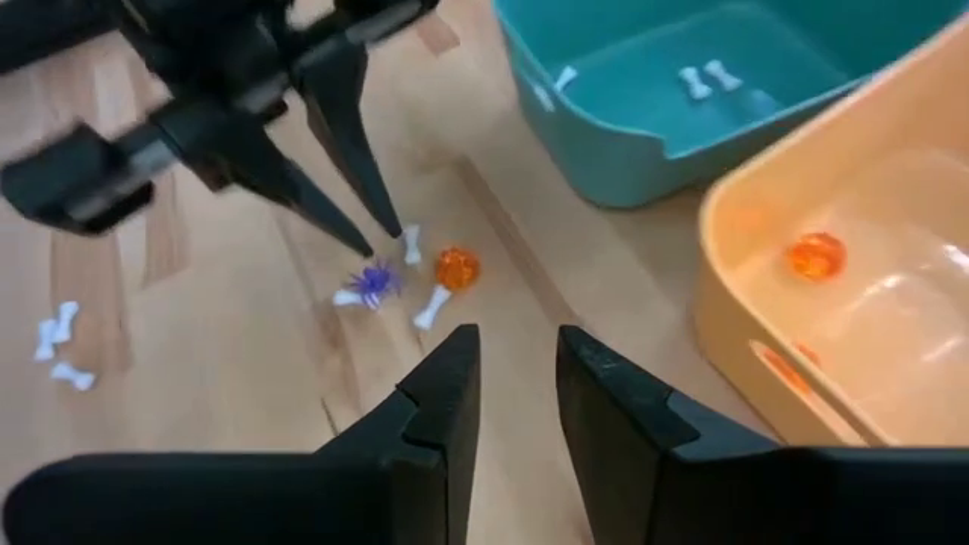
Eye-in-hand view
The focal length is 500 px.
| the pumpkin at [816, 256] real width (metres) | 0.026 |
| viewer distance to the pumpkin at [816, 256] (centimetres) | 23.3 |
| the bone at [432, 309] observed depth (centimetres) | 25.6 |
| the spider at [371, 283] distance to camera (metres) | 0.270 |
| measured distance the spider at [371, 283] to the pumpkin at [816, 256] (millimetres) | 223 |
